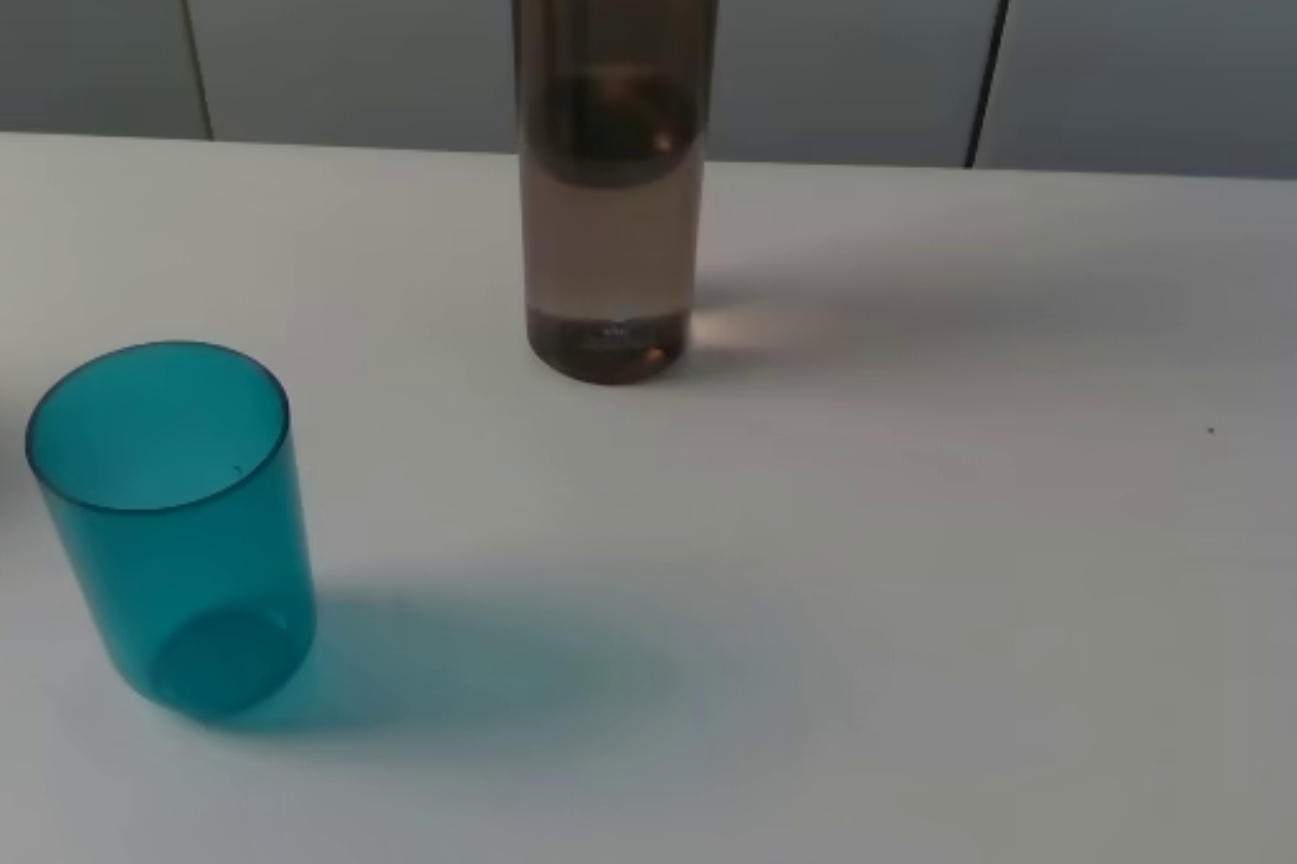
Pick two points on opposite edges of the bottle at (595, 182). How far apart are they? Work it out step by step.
Physical size ≈ 6.0 cm
Edges: (523, 182), (700, 182)
Size in the image = 700 − 523 = 177 px
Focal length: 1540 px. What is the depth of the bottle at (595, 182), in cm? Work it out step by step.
Distance = focal length × physical size ÷ size in the image = 1540 × 6.0 ÷ 177 = 52.2 cm
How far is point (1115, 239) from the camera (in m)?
0.639
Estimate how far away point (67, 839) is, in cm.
43.5
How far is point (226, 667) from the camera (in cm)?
44.7
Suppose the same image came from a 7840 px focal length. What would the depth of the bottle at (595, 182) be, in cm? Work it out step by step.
Distance = focal length × physical size ÷ size in the image = 7840 × 6.0 ÷ 177 = 265.8 cm
